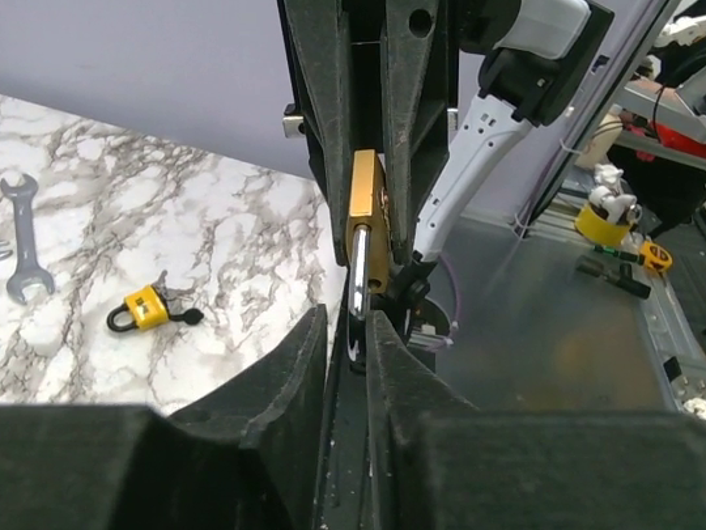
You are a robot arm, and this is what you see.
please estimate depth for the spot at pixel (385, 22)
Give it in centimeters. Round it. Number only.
18
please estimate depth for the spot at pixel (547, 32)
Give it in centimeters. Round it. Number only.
43
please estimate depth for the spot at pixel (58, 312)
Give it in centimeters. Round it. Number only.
61
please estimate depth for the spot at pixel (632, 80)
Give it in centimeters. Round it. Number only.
77
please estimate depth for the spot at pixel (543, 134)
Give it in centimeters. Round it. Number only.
81
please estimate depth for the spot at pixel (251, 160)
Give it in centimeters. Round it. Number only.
91
